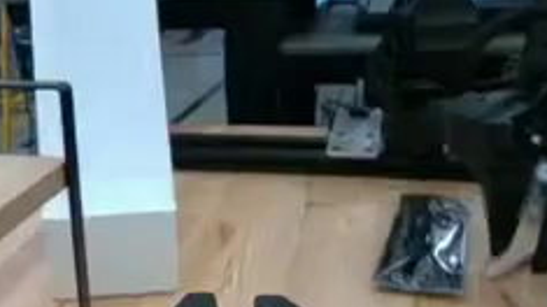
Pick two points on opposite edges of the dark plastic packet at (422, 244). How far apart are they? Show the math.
True span ~ 5.7 cm
Endpoints: (388, 241), (467, 248)
Span in the image = sqrt((467 - 388)**2 + (248 - 241)**2) = 79 px
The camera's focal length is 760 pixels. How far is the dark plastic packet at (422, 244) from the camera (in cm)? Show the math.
Distance = focal length * true span / span in the image = 760 * 5.7 / 79 = 54.8 cm
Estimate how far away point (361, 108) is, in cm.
90.1
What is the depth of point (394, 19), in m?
0.67
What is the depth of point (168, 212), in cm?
51.8
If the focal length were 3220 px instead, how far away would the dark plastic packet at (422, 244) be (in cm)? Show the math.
Distance = focal length * true span / span in the image = 3220 * 5.7 / 79 = 232.3 cm
